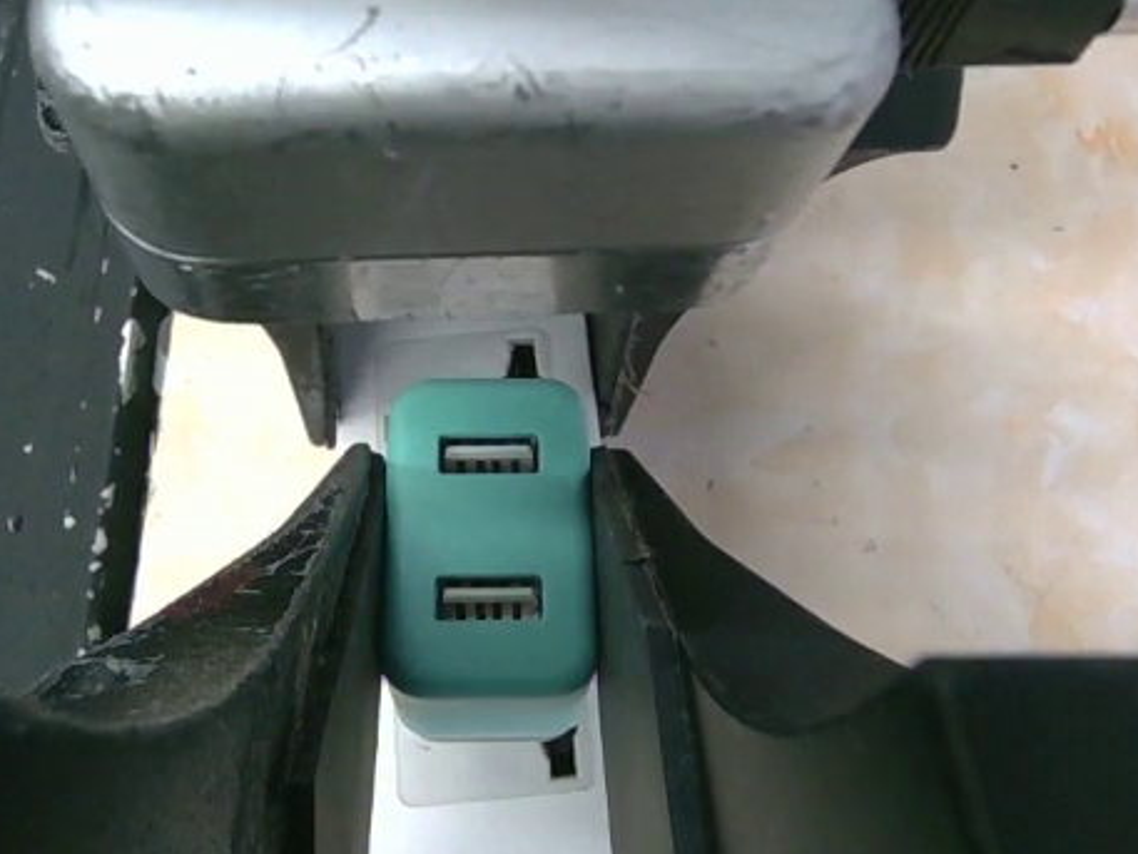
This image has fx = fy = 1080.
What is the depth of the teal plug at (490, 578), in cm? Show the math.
Actual span ≈ 3.8 cm
Endpoints: (490, 382), (490, 698)
Apparent span = 698 − 382 = 316 px
Depth = focal length × actual span ÷ apparent span = 1080 × 3.8 ÷ 316 = 13.0 cm
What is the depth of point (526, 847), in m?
0.199
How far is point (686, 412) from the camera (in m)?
0.232
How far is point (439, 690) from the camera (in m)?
0.121
